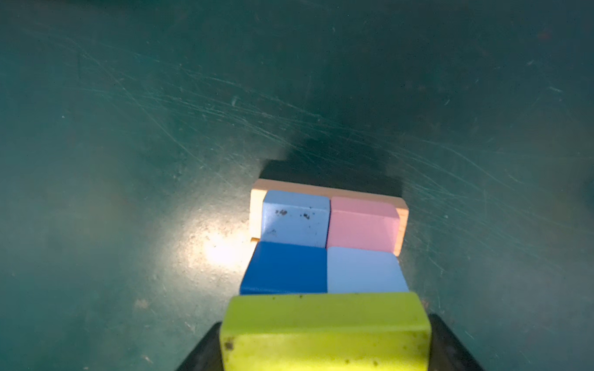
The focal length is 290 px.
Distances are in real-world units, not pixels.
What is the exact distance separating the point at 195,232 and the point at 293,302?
0.09 metres

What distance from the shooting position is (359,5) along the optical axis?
122 mm

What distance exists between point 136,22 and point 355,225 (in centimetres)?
13.0

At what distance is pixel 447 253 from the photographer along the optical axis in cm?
15.7

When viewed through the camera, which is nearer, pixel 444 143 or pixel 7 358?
pixel 444 143

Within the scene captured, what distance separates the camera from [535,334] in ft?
0.55

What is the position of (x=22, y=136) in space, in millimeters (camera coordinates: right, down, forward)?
(-139, -24, 159)

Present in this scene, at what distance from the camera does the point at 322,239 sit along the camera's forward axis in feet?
0.42

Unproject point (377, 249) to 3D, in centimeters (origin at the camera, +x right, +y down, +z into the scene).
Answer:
(3.5, 2.5, 12.5)

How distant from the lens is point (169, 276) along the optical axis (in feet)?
0.59

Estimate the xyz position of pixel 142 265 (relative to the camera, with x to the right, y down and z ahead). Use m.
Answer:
(-0.087, 0.042, 0.178)

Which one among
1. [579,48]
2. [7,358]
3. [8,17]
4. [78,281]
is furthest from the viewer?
[7,358]

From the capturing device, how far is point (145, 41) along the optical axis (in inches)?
5.39

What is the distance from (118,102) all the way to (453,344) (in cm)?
16.7

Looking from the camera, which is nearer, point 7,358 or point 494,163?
point 494,163

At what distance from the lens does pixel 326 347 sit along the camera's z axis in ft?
0.28

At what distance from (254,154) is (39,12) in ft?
0.37

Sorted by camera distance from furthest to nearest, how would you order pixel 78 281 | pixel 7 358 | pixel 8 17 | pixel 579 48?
pixel 7 358
pixel 78 281
pixel 8 17
pixel 579 48

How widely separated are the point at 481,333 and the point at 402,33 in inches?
6.46

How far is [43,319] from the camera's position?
0.650ft

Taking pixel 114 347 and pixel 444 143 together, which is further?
pixel 114 347

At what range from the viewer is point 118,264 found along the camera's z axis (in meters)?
0.18

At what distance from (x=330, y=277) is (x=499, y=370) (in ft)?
0.49
